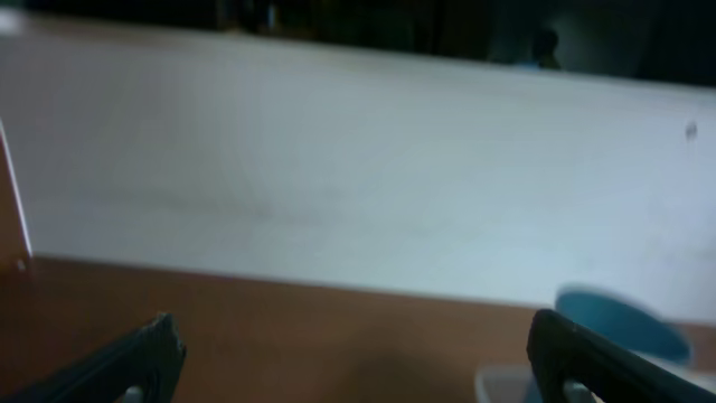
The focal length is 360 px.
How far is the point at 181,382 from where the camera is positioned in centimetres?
42.4

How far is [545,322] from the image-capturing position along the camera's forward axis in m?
0.09

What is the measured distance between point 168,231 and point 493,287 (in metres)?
0.58

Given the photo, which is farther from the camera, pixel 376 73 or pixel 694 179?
pixel 694 179

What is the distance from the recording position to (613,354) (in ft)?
0.22

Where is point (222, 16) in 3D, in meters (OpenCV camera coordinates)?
(-0.221, -0.300, 0.581)

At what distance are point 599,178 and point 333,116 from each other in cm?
43.2

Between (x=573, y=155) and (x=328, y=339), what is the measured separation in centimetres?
46.7

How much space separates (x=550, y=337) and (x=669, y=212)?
0.69 metres

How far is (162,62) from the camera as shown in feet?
1.69

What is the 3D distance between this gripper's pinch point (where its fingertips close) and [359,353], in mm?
438

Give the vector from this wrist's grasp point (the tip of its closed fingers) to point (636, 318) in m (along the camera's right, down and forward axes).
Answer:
(0.226, 0.060, 0.197)

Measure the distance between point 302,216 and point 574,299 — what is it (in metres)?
0.41

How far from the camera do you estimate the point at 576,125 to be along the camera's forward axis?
0.55 metres

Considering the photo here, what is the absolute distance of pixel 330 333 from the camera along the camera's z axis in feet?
1.74

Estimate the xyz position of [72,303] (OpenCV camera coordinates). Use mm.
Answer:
(-421, 149, 527)

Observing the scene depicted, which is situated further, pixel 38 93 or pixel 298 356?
pixel 38 93

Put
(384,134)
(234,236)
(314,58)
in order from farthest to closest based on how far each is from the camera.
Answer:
(234,236)
(384,134)
(314,58)

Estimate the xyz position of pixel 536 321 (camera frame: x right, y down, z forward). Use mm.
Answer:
(46, 31, 93)

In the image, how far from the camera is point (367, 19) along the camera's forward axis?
59.1 centimetres

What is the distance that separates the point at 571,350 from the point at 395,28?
0.60m

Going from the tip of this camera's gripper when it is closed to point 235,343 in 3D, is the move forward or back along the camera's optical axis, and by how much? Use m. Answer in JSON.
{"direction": "forward", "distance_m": 0.396}

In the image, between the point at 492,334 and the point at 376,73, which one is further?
the point at 492,334

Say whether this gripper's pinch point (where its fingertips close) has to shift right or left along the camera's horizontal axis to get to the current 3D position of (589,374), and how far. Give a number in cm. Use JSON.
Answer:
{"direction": "right", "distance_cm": 4.7}

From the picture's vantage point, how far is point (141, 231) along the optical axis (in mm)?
615

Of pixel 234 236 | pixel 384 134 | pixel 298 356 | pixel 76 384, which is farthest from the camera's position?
pixel 234 236

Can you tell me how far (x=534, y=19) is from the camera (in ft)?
1.87
